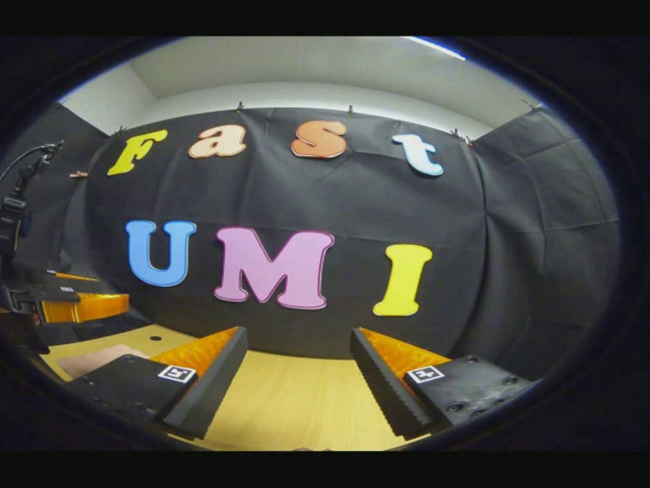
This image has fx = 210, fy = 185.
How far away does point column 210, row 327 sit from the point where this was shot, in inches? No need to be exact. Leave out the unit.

24

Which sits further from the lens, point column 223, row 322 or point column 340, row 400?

point column 223, row 322

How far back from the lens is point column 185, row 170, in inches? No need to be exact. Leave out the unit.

24

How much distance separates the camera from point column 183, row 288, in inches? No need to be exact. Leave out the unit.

23

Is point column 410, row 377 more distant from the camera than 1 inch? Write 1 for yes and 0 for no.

1

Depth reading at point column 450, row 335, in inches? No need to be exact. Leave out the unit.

27

